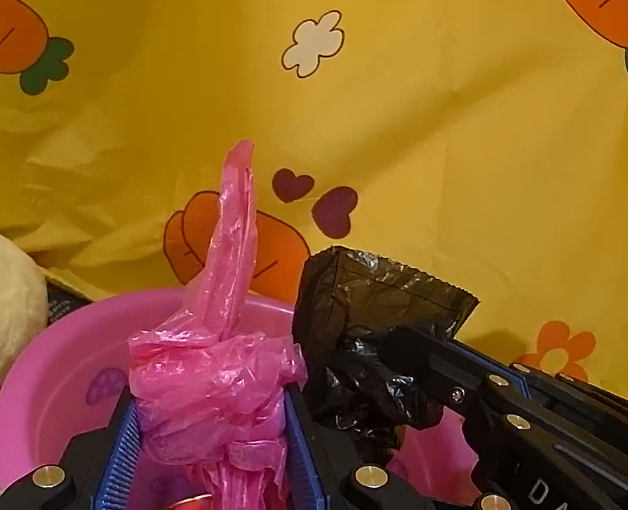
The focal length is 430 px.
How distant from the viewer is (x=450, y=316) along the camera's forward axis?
0.548 ft

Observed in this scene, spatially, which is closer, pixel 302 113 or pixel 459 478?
pixel 459 478

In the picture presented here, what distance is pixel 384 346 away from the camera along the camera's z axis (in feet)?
0.51

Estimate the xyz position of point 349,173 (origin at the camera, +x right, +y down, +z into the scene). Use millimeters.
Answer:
(33, -71, 373)

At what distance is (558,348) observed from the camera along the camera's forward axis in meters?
0.34

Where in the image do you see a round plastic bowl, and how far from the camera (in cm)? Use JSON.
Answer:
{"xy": [50, 379], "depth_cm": 17.3}

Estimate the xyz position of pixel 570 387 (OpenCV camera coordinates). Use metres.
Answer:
(0.099, 0.045, 0.133)

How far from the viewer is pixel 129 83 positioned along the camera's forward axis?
407 mm

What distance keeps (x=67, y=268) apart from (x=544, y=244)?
1.707 ft

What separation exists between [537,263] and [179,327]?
32.5cm

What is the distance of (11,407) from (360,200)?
1.056 feet

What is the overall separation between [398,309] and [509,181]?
0.771 ft

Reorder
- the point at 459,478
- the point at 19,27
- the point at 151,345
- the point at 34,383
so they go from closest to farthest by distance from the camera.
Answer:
1. the point at 151,345
2. the point at 34,383
3. the point at 459,478
4. the point at 19,27

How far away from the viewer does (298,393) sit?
10.9cm

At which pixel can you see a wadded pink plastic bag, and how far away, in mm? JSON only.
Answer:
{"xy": [218, 386], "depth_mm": 97}

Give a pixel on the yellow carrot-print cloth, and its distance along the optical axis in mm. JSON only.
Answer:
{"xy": [218, 57], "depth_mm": 383}

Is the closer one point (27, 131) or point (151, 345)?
point (151, 345)

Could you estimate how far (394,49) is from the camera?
328 mm

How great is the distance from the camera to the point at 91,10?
0.34 m

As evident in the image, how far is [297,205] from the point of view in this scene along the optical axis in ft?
1.28
